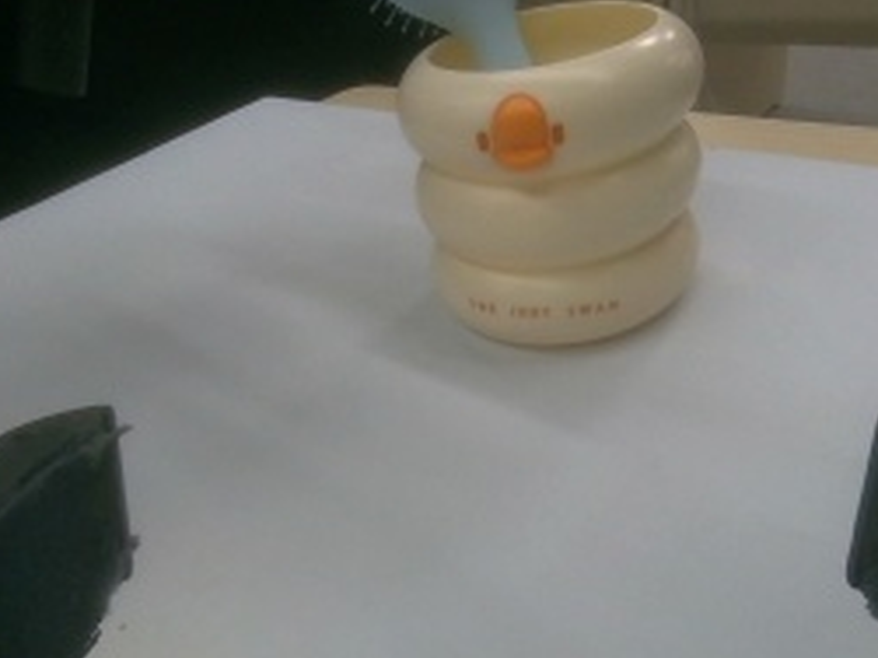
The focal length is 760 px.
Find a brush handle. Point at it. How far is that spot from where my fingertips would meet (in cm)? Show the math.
Where the fingertips would meet: pixel (475, 425), depth ~ 11.2 cm
Brush handle: pixel (64, 57), depth ~ 26.4 cm
Ahead = object depth - fingertip depth = 26.4 - 11.2 = 15.2 cm
Right of the fingertips ~ -13.1 cm
Down from the fingertips ~ -11.9 cm
Straight-line distance = sqrt(ahead**2 + right**2 + down**2) = sqrt(15.2**2 + (-13.1)**2 + (-11.9)**2) = 23.3 cm
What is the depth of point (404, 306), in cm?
32.8
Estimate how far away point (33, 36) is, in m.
0.26
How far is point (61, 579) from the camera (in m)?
0.07
